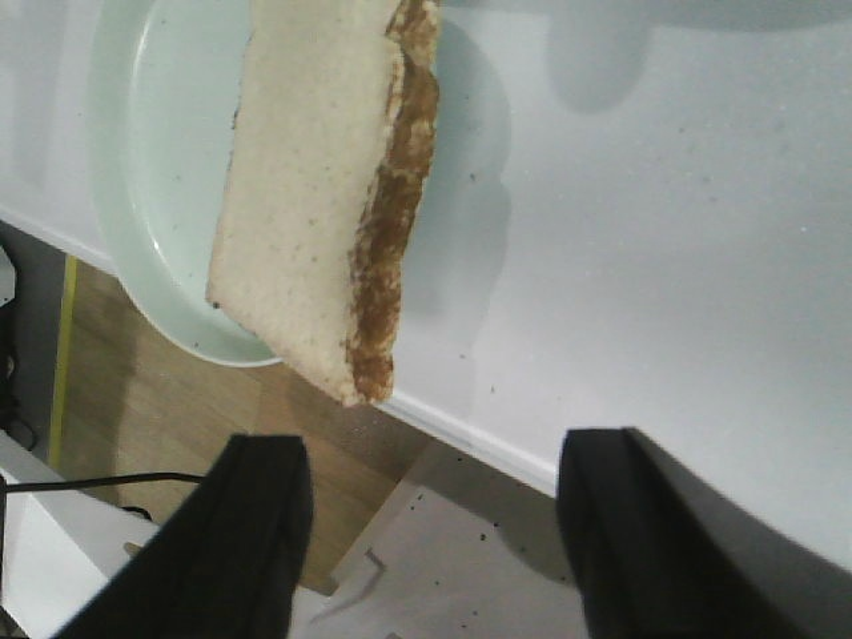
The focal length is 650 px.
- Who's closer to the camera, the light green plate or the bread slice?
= bread slice
